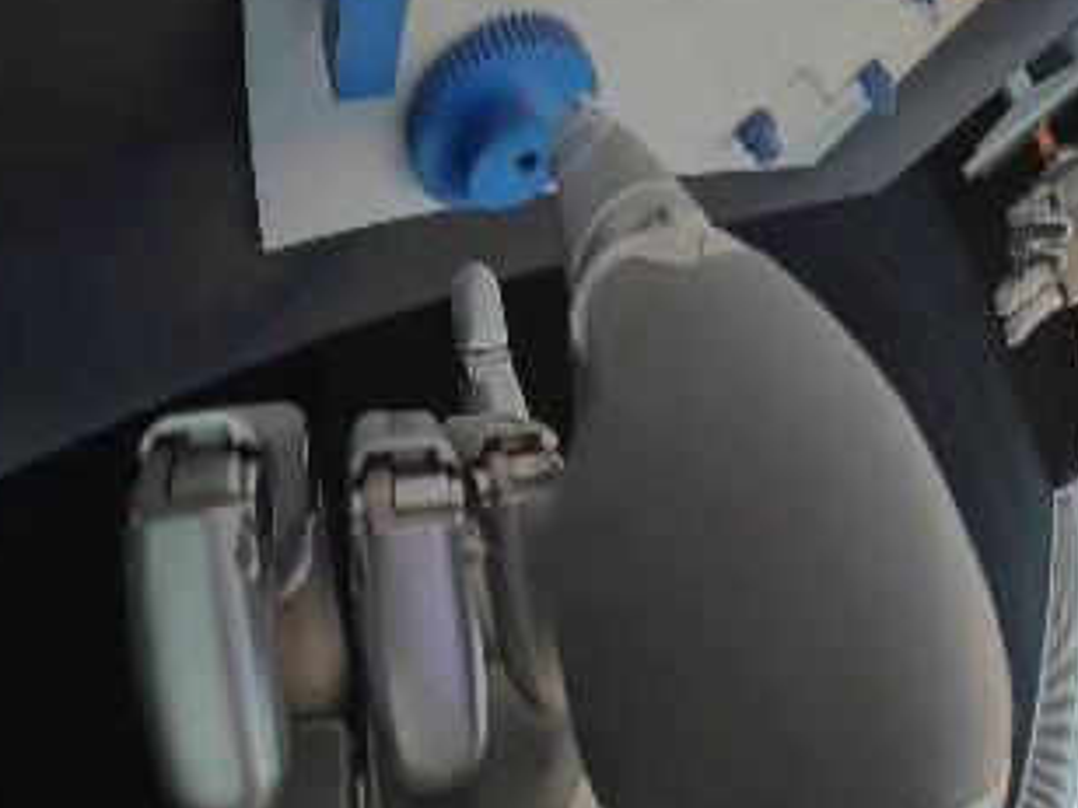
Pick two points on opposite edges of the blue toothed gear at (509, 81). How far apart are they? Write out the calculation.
Physical span ≈ 5.3 cm
Endpoints: (449, 204), (542, 16)
Apparent span = √((542 - 449)² + (204 - 16)²) = 210 px
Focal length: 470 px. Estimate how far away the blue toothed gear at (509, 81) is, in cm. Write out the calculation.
Depth = focal length · physical span / apparent span = 470 · 5.3 / 210 = 11.9 cm
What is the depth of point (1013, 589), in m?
1.313
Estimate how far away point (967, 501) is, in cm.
130.4
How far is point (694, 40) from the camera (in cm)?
16.2
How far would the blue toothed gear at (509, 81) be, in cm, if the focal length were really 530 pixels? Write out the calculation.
Depth = focal length · physical span / apparent span = 530 · 5.3 / 210 = 13.4 cm
